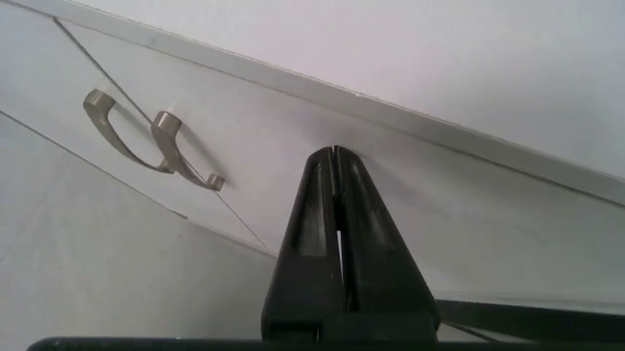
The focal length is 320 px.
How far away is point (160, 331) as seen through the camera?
0.825 meters

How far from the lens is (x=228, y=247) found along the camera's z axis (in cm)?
88.9

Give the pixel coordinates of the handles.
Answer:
(168, 144)
